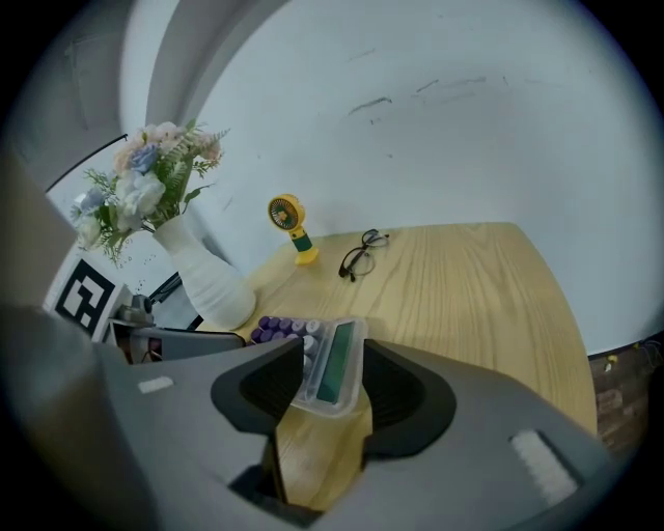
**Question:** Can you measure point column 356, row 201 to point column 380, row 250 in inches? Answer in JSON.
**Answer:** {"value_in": 5}

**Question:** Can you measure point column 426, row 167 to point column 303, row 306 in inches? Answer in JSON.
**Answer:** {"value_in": 12}

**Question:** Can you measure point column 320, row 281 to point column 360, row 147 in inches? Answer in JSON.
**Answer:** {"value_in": 10}

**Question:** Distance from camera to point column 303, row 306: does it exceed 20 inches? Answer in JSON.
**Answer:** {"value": false}

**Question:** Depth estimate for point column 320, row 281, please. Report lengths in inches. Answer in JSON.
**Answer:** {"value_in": 10}

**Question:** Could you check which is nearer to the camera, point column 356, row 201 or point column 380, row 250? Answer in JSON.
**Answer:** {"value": "point column 380, row 250"}

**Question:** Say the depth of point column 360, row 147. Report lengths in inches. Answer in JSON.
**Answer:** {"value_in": 10}

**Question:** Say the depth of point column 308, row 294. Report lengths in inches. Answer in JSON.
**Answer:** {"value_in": 10}

